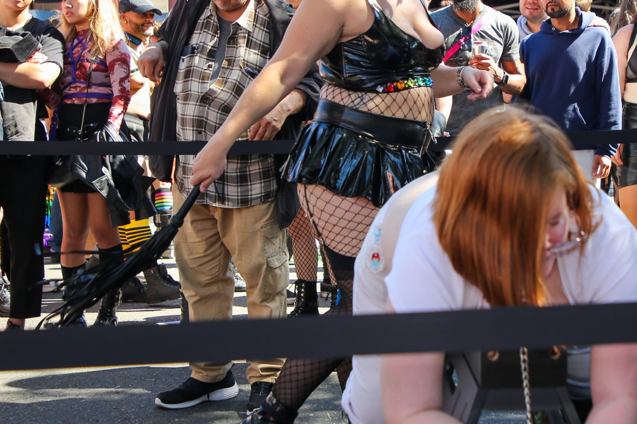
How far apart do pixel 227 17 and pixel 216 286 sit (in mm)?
1156

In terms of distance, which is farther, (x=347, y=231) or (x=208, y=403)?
(x=208, y=403)

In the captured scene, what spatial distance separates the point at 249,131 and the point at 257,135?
0.34ft

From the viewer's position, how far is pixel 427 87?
116 inches

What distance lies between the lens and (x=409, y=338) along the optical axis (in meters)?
1.50

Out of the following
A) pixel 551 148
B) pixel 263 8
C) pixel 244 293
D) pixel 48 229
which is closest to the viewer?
pixel 551 148

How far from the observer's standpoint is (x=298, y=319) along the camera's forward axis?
4.97 feet

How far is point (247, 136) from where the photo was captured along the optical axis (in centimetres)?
415

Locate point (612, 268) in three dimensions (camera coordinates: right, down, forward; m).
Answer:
(0.62, 0.12, 1.93)

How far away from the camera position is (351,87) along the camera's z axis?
285 centimetres

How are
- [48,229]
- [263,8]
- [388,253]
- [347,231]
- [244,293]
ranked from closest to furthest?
[388,253], [347,231], [263,8], [244,293], [48,229]

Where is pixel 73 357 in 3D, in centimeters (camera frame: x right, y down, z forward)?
(-38, 23, 152)

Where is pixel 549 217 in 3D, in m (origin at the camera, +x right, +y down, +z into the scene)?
(0.46, 0.01, 1.83)

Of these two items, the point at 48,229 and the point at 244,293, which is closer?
the point at 244,293

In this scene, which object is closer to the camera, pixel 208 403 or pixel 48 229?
pixel 208 403

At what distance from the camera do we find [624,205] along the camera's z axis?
5453 millimetres

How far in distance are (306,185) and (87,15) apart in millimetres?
3115

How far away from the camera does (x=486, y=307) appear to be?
1750mm

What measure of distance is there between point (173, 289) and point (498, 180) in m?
4.94

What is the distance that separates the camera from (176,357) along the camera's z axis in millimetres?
1508

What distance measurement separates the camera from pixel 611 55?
527 cm

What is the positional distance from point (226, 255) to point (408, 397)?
2.30 m

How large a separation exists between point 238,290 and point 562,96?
3013 millimetres
